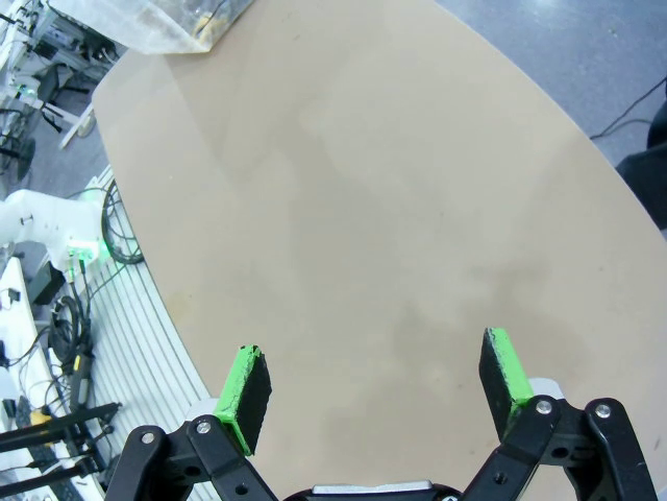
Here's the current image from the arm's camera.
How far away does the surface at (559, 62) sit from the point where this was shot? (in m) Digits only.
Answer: 1.203
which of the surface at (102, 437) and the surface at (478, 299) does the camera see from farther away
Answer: surface at (102, 437)
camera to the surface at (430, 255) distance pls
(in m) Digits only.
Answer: 0.417
